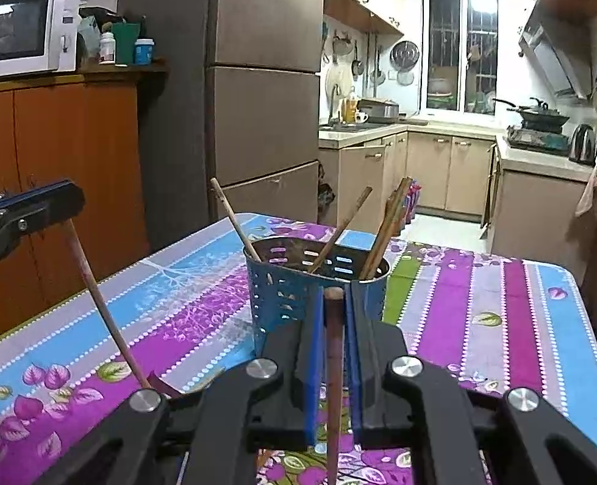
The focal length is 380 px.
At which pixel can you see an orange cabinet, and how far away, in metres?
[28,157], 0.747 metres

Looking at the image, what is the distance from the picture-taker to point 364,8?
2.177 m

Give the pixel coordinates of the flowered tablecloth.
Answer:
(485,322)

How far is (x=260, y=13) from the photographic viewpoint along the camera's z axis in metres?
0.982

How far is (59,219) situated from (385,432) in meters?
0.175

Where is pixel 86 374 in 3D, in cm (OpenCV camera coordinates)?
(-26.2, 16.7, 38.9)

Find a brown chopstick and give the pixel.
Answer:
[333,389]

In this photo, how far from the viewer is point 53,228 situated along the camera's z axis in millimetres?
857

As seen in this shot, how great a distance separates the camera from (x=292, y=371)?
86mm

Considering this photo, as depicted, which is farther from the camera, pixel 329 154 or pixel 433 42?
pixel 433 42

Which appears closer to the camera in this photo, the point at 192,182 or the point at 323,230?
the point at 323,230

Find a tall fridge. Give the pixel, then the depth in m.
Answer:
(235, 47), 0.954 m

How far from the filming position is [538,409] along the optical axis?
0.196 ft

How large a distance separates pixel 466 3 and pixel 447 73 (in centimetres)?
75.4

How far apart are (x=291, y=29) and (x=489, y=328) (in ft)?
3.671

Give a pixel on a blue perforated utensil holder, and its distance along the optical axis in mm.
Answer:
[277,297], 376 mm

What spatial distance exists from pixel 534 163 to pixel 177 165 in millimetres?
1449

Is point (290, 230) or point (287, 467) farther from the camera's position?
point (290, 230)

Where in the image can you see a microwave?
(3, 32)

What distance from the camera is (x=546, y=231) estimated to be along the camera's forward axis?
1462 mm

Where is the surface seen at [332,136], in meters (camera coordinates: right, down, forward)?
(0.185, -0.586, 2.005)

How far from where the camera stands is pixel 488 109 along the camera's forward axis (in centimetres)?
309.1

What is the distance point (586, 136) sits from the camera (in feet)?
4.743
